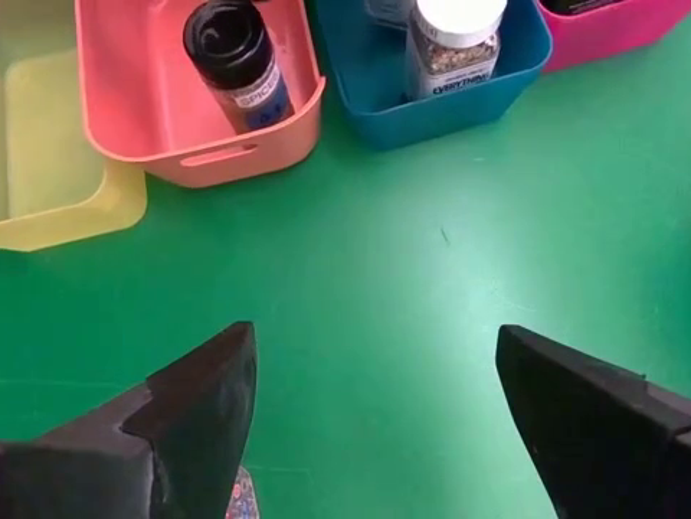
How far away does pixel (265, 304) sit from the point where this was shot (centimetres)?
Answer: Roughly 32.1 cm.
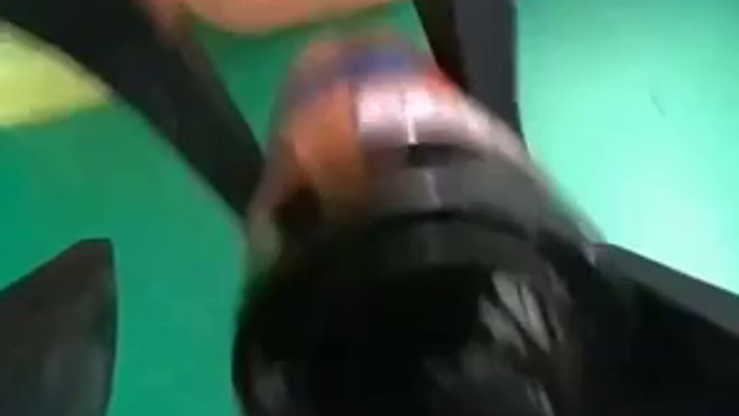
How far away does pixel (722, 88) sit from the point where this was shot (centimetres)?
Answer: Roughly 35.2 cm.
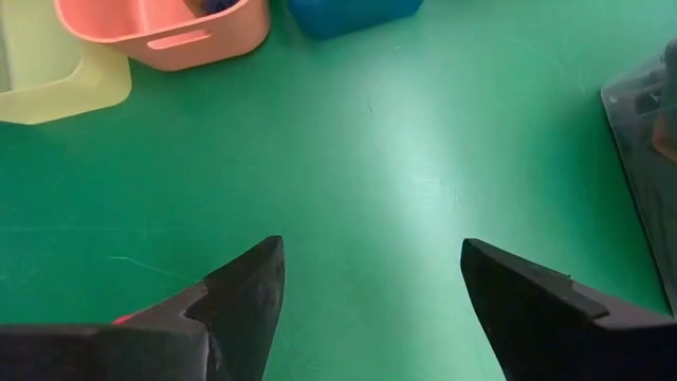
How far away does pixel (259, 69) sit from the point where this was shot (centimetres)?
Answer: Roughly 30.8 cm.
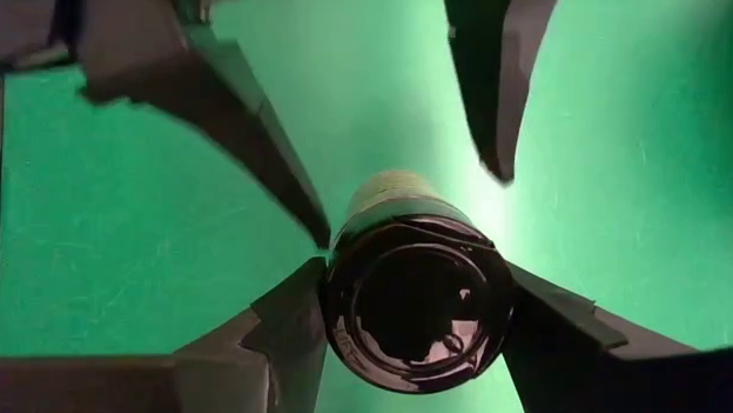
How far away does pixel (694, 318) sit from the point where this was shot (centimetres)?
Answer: Roughly 25.0 cm.
